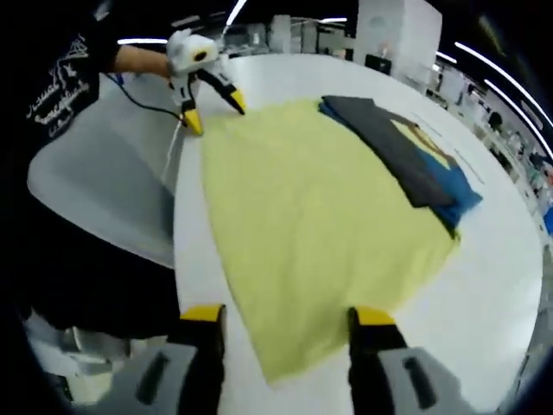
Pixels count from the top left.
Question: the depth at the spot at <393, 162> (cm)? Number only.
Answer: 20.4

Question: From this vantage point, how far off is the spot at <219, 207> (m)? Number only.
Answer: 0.166

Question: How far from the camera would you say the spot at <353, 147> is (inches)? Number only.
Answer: 8.7

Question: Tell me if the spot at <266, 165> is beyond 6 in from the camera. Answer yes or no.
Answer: yes

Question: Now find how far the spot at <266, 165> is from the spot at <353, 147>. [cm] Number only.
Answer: 12.4

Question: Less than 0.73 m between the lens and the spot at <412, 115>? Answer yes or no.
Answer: yes

